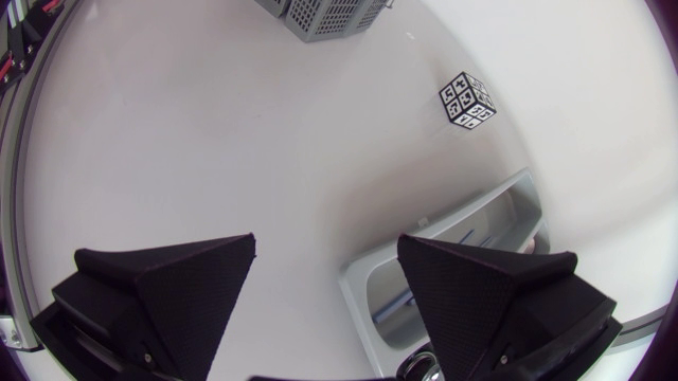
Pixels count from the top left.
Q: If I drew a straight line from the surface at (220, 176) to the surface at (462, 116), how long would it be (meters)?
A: My estimate is 0.325 metres.
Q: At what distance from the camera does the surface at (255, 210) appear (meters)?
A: The depth is 0.176 metres.
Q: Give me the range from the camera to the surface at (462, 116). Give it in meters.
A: The surface at (462, 116) sits about 0.310 metres away.
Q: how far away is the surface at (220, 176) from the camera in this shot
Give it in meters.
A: Close to 0.174 metres.
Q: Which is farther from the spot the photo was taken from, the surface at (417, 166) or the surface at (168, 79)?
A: The surface at (417, 166) is more distant.
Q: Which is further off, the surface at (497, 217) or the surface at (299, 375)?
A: The surface at (497, 217) is the more distant one.
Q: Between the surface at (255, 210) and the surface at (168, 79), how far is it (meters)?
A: Around 0.156 metres, point to point.
